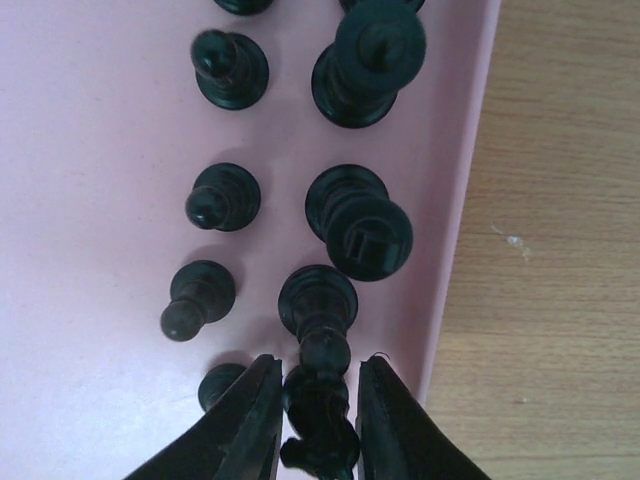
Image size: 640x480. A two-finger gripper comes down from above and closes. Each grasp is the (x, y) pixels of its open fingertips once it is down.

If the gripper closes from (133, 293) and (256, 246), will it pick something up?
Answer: No

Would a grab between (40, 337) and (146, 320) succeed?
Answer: No

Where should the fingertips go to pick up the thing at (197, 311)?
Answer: [[164, 310], [246, 273]]

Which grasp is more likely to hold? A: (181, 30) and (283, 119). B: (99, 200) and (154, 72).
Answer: A

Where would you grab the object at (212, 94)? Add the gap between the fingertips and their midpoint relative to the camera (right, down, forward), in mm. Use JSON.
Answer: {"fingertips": [[186, 14], [274, 130]], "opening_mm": 29, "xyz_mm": [-19, -35, 82]}

